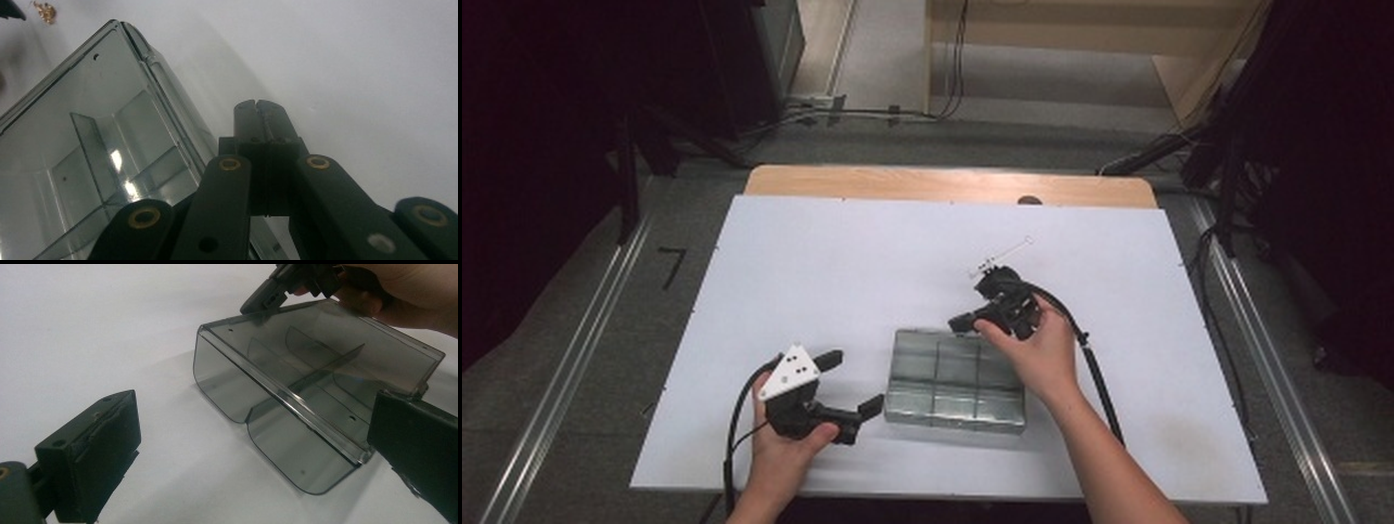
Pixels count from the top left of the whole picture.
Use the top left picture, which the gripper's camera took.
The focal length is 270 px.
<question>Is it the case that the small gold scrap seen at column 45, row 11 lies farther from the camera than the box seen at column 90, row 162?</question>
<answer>yep</answer>
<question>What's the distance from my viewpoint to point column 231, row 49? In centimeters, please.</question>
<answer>15.3</answer>
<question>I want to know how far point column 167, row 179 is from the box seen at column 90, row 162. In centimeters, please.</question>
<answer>6.2</answer>
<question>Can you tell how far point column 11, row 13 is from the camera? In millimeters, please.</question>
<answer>168</answer>
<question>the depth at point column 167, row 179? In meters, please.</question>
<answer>0.153</answer>
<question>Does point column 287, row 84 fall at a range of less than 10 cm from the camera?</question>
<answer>nope</answer>
